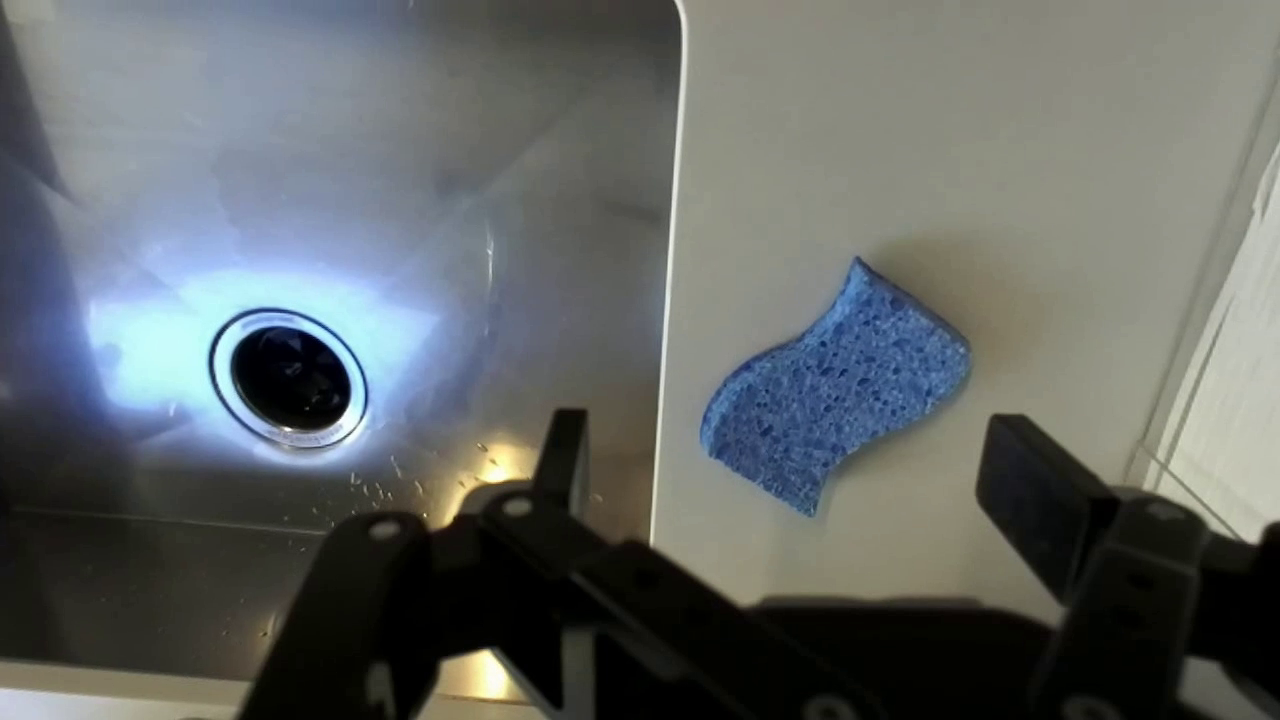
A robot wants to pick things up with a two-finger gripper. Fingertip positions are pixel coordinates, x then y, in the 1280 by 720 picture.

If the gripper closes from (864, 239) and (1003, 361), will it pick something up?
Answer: No

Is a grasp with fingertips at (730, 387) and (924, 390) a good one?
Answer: No

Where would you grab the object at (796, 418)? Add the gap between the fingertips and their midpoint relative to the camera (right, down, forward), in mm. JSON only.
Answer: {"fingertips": [[762, 326], [890, 444]], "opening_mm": 87, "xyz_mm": [84, 12, 333]}

